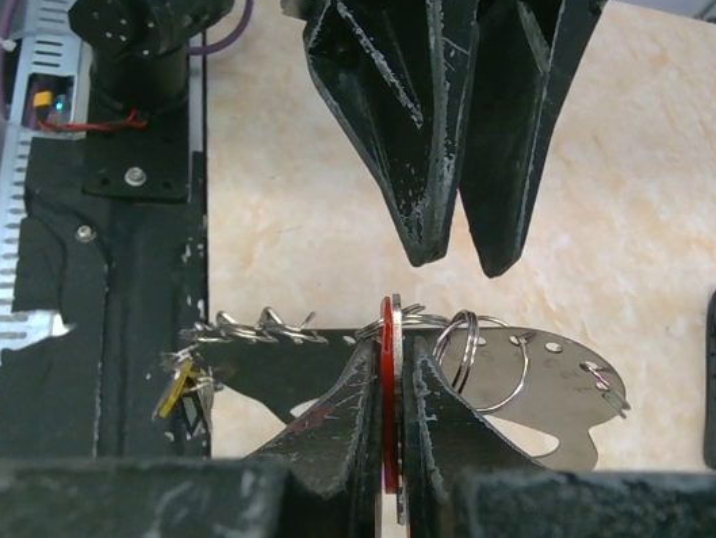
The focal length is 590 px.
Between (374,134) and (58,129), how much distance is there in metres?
0.343

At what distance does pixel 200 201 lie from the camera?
444 mm

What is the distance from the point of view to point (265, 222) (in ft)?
1.479

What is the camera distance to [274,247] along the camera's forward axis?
44.3cm

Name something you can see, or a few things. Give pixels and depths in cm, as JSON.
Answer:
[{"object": "red key", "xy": [389, 396], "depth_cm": 10.2}]

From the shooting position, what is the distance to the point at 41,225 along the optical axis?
0.399 metres

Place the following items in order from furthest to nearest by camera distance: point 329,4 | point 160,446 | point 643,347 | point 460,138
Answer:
point 643,347 → point 160,446 → point 329,4 → point 460,138

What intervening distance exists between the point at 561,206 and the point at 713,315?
0.176 m

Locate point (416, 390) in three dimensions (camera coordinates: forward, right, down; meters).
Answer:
(0.105, 0.011, 0.022)

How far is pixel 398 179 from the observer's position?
0.526ft

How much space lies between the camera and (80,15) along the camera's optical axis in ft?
1.229

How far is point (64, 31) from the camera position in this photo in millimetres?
475

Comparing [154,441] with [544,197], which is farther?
[544,197]

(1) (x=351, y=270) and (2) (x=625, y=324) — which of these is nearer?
(1) (x=351, y=270)

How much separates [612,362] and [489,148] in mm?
368

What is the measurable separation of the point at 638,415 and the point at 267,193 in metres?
0.349

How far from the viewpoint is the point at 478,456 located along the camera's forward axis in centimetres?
7.6

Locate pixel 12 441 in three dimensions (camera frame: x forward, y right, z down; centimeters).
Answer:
(34.0, -19.0, 9.5)
